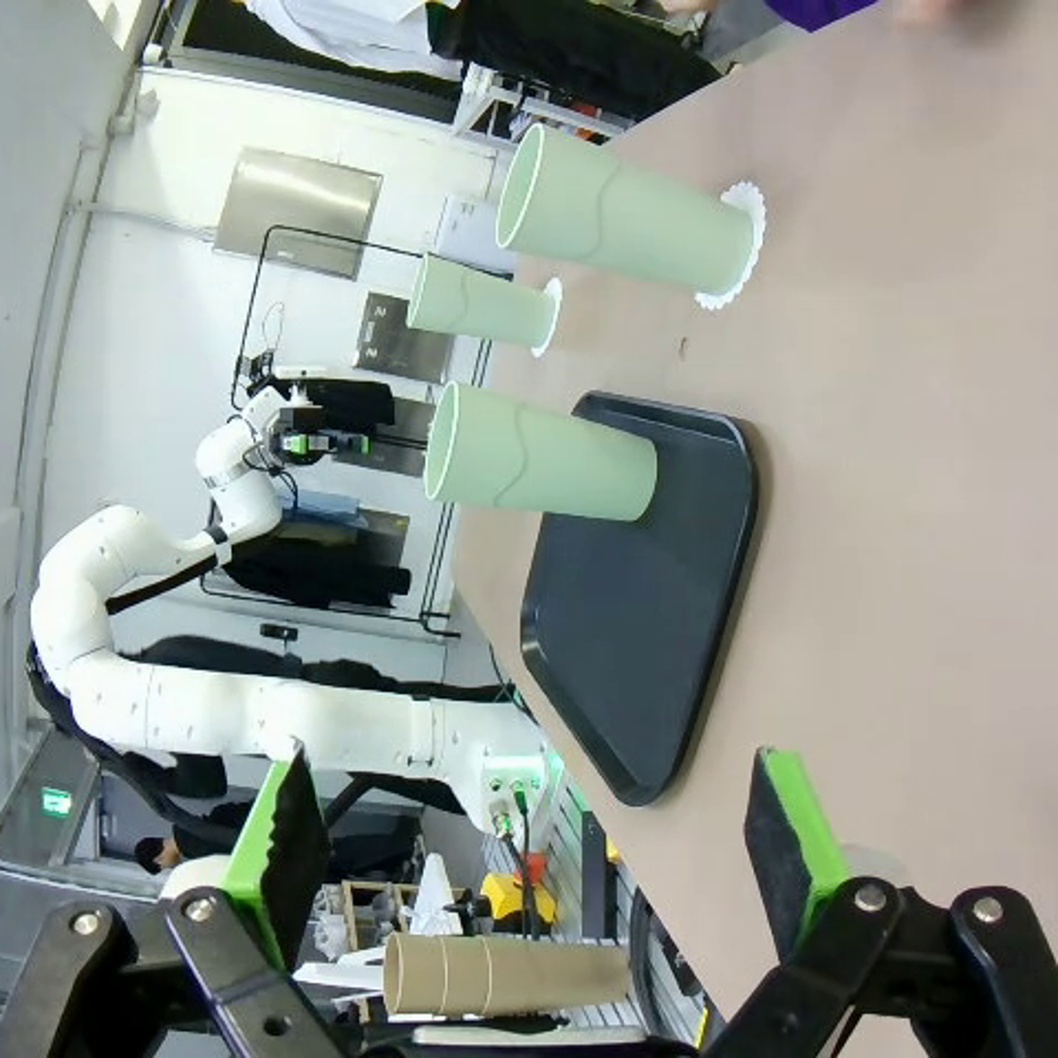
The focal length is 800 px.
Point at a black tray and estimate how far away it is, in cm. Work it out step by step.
Location: (629, 600)
Endpoints: (586, 753), (679, 408)
Size in the image = sqrt((679 - 586)**2 + (753 - 408)**2) = 357 px
True size ~ 26.5 cm
Depth = focal length * true size / size in the image = 800 * 26.5 / 357 = 59.4 cm
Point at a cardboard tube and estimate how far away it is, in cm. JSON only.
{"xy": [437, 975], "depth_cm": 69.4}
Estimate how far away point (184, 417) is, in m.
3.922
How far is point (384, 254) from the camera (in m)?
4.032
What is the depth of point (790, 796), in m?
0.110
